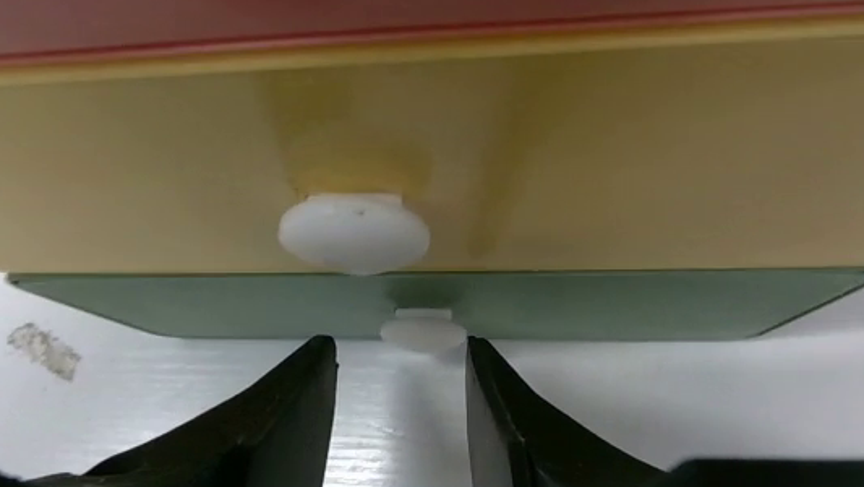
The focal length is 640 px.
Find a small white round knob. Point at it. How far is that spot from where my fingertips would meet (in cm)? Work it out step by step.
Where the fingertips would meet: pixel (397, 354), depth ~ 14.9 cm
Small white round knob: pixel (346, 232), depth ~ 8.9 cm
Ahead = object depth - fingertip depth = 8.9 - 14.9 = -6.0 cm
Right of the fingertips ~ -0.5 cm
Down from the fingertips ~ -2.5 cm
Distance = sqrt(ahead**2 + right**2 + down**2) = sqrt((-6.0)**2 + (-0.5)**2 + (-2.5)**2) = 6.5 cm
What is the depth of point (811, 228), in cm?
9.9
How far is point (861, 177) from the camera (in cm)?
8.2
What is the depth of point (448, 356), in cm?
19.5
